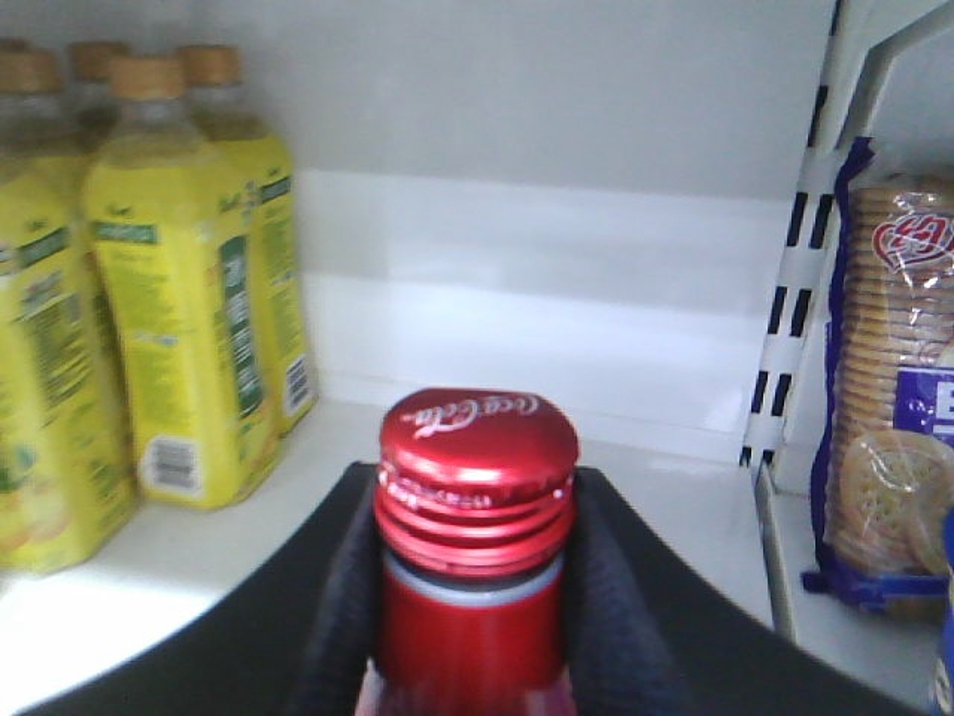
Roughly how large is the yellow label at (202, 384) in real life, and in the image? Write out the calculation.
Physical size ~ 16.9 cm
Edge pixels: (158, 166), (226, 503)
Size in the image = sqrt((226 - 158)**2 + (503 - 166)**2) = 344 px
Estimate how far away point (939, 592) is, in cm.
30.2
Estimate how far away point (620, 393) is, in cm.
43.4
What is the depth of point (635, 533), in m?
0.093
